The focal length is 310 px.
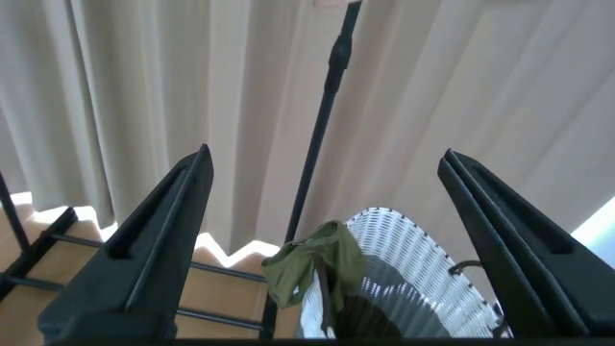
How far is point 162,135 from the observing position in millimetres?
776

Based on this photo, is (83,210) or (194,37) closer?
(194,37)

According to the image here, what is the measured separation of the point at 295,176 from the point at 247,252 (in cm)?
32.5

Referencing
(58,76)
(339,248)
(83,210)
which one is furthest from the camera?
(83,210)

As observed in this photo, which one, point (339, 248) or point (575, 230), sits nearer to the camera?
point (339, 248)

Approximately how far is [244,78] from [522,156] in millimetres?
673

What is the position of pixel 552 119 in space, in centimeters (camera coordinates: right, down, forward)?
(54.3, -11.8, 68.2)

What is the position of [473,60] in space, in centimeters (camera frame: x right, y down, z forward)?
(36.2, -24.3, 66.9)

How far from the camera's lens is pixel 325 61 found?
0.680m

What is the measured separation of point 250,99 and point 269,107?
4.8cm

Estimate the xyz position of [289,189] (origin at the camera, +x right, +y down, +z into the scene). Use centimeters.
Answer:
(-4.3, 4.9, 91.7)

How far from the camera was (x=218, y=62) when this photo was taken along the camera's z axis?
68.0 centimetres

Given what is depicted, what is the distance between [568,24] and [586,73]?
109 mm

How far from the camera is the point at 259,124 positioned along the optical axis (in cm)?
78.2

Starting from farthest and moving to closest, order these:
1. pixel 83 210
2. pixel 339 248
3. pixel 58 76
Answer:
pixel 83 210, pixel 58 76, pixel 339 248

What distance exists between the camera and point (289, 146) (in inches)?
32.31

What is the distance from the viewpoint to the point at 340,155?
2.686 feet

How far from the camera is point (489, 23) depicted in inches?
24.63

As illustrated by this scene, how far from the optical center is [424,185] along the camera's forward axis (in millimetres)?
875

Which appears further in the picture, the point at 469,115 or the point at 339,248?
the point at 469,115

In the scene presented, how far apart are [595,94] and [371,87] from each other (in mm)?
449

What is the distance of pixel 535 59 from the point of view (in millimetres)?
642

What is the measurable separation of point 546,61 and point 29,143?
3.934 ft
